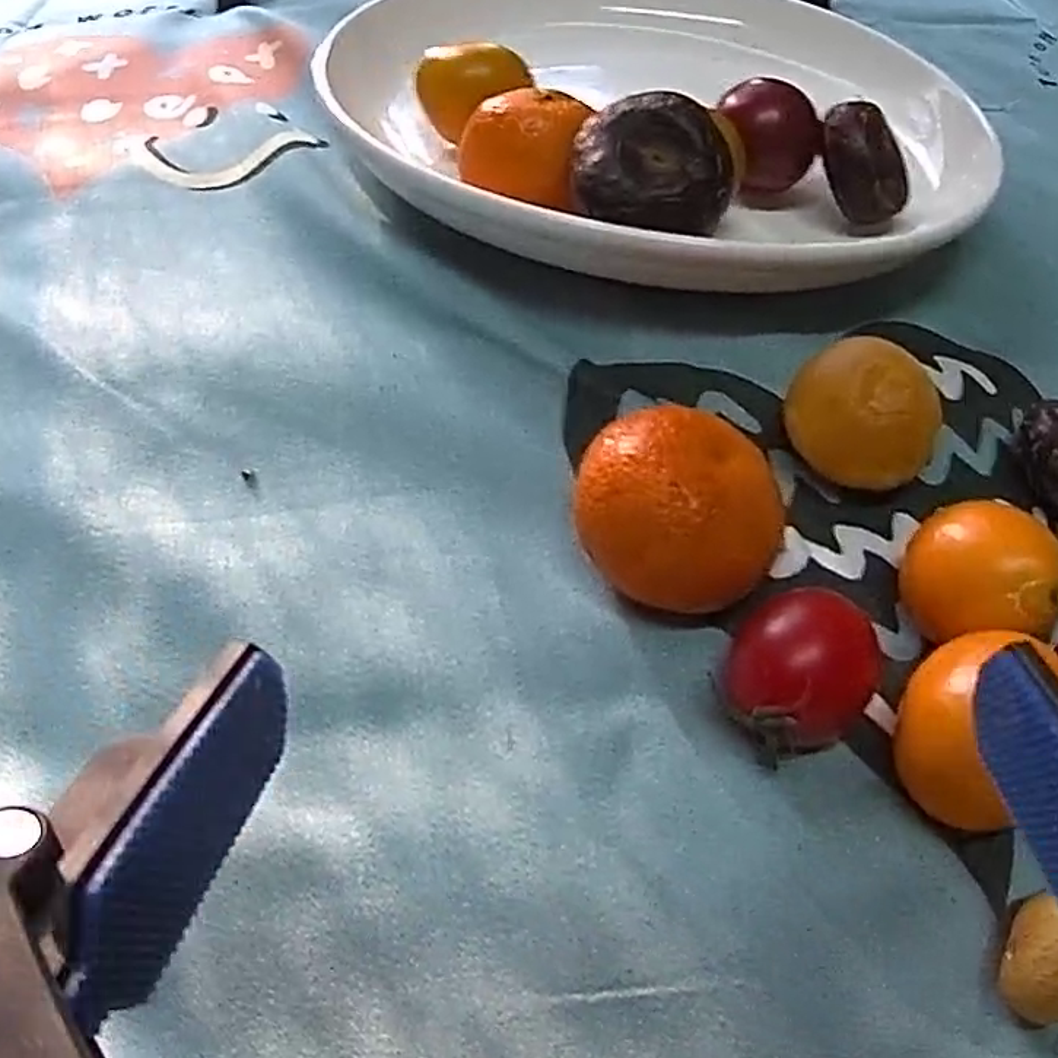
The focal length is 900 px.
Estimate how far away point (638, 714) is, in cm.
16.9
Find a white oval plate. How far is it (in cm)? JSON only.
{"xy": [597, 34], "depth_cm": 39.3}
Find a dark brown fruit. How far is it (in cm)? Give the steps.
Position in the image: (654, 159)
Edge pixels: (574, 149), (733, 170)
Span in the image = √((733 - 574)² + (170 - 149)²) = 160 px
Actual span ≈ 4.3 cm
Depth = focal length × actual span / span in the image = 900 × 4.3 / 160 = 24.2 cm
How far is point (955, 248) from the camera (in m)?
0.318
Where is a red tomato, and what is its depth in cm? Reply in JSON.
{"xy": [800, 673], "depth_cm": 15.5}
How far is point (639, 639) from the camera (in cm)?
18.2
